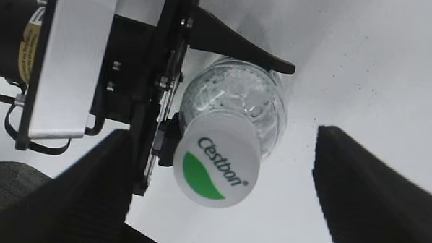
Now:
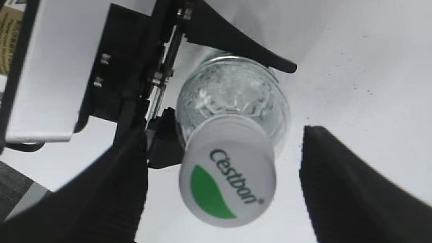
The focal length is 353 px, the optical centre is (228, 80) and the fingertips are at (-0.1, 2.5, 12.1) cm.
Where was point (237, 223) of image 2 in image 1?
[226, 204]
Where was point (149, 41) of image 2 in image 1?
[155, 49]
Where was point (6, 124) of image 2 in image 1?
[29, 123]
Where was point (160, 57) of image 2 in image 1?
[167, 63]
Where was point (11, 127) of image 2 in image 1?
[33, 125]
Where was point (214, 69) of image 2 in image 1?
[215, 72]
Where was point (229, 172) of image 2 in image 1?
[215, 158]
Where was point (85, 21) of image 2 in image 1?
[92, 31]
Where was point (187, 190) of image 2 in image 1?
[180, 174]
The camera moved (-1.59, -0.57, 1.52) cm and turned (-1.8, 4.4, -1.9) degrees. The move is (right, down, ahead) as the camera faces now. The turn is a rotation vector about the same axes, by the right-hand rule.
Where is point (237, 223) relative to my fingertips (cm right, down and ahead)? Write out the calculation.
In image 1: (226, 204)
Lens distortion: small
With the camera's turn undone = (226, 204) rotated by (1.8, -4.4, 1.9) degrees = (195, 192)
Parallax in x = 195 − 237 = -42 px
Pixels from centre = 195 − 228 = -33 px
Depth = (focal length × move right − pixels from centre × move ahead) ÷ parallax = (353 × (-1.59) − (-33) × 1.52) ÷ (-42) = (-561.27 − (-50.16)) ÷ (-42) = -511.11 ÷ (-42) = 12.2 cm
Right of the camera = (x − centre x) × depth ÷ focal length = (237 − 228) × 12.2 ÷ 353 = 0.3 cm
Down from the camera = (y − centre y) × depth ÷ focal length = (223 − 80) × 12.2 ÷ 353 = 4.9 cm
Offset = (right, down, depth) − fingertips = (0.3, 4.9, 12.2) − (-0.1, 2.5, 12.1) = (0.4, 2.4, 0.1) cm
Between the fingers? no
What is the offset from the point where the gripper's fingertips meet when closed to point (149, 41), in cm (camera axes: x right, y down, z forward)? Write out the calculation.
In image 1: (155, 49)
Lens distortion: small
With the camera's turn undone = (155, 49) rotated by (1.8, -4.4, 1.9) degrees = (127, 34)
Parallax in x = 127 − 149 = -22 px
Pixels from centre = 127 − 228 = -101 px
Depth = (focal length × move right − pixels from centre × move ahead) ÷ parallax = (353 × (-1.59) − (-101) × 1.52) ÷ (-22) = (-561.27 − (-153.52)) ÷ (-22) = -407.75 ÷ (-22) = 18.5 cm
Right of the camera = (x − centre x) × depth ÷ focal length = (149 − 228) × 18.5 ÷ 353 = -4.1 cm
Down from the camera = (y − centre y) × depth ÷ focal length = (41 − 80) × 18.5 ÷ 353 = -2.0 cm
Offset = (right, down, depth) − fingertips = (-4.1, -2.0, 18.5) − (-0.1, 2.5, 12.1) = (-4.0, -4.5, 6.4) cm
Between the fingers? no
